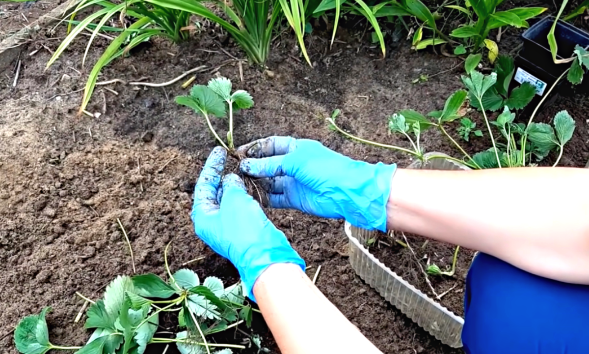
Please report the distance between the lens and the young strawberry plant in ground near column 486, row 100. No need to be exact.
approx. 103 cm

Please report the distance between the lens and the blue nitrile glove near column 320, row 180. No need to be exact.
approx. 86 cm

Please report the distance between the lens and the clear plastic container. No need to be exact.
approx. 89 cm

Please report the distance between the lens and the dry stick on soil near column 172, row 80. No need to be exact.
approx. 111 cm

Please report the distance between the lens and point column 64, row 260. No need to be exact.
approx. 93 cm

Please report the distance between the lens and point column 254, row 0. No need to be exact.
approx. 106 cm

Distance of point column 407, row 42 from the lens? No need to be exact.
approx. 117 cm

